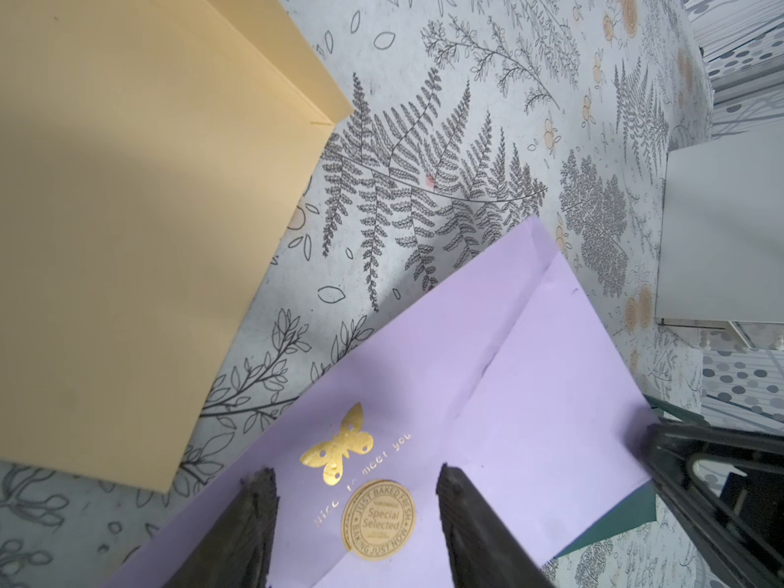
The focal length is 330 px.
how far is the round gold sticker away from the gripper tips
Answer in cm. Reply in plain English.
3.1cm from the fingertips.
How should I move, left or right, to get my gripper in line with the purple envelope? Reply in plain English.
Right, I think.
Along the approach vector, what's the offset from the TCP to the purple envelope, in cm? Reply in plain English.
4.2cm.
